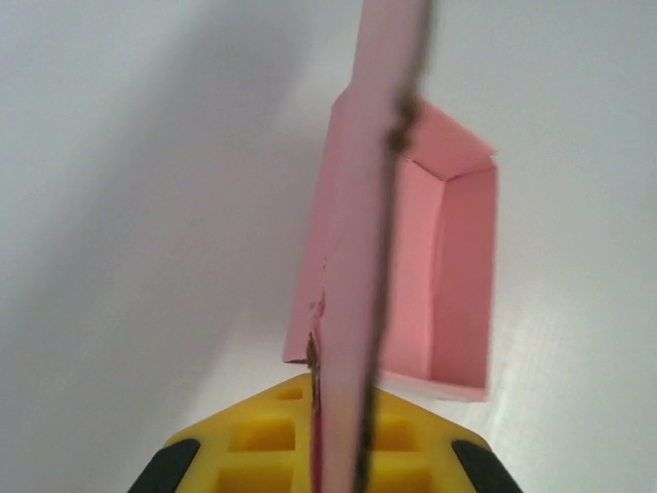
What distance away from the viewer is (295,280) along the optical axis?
264 millimetres

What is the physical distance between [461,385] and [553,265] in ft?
0.363

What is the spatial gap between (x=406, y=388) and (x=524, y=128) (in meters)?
0.215

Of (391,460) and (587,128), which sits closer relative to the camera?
(391,460)

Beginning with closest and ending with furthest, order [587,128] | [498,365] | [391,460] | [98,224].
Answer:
[391,460], [498,365], [98,224], [587,128]

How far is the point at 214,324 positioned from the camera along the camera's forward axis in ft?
0.822

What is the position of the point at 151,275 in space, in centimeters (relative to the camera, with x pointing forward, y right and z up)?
(25.9, -11.2, -1.9)

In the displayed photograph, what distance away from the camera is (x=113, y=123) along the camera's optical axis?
0.984 ft

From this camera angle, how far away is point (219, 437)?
6.4cm

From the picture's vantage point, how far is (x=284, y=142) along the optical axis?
0.997ft

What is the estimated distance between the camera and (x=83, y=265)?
0.850 feet

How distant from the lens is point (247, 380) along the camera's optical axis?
0.784 feet

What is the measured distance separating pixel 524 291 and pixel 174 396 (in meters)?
0.225

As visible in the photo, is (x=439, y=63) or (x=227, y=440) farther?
(x=439, y=63)

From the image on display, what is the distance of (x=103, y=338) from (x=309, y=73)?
0.815ft

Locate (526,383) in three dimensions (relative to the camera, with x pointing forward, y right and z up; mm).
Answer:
(236, 119, -81)

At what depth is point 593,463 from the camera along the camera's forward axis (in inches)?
8.75

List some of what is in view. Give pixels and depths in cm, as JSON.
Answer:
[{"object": "tray", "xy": [457, 277], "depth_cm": 24.4}]
